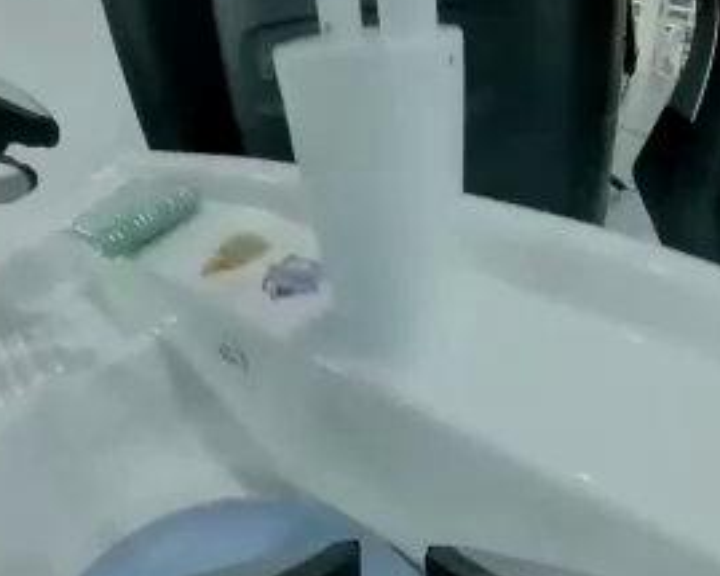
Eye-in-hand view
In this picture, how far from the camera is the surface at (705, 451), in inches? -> about 3.8 in
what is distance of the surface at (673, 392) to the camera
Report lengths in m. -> about 0.113 m
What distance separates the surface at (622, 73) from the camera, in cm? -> about 42.7 cm
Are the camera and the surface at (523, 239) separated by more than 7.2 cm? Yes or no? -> yes
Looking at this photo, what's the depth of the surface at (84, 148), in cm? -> about 43.0 cm
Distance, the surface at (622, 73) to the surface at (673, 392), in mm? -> about 494 mm
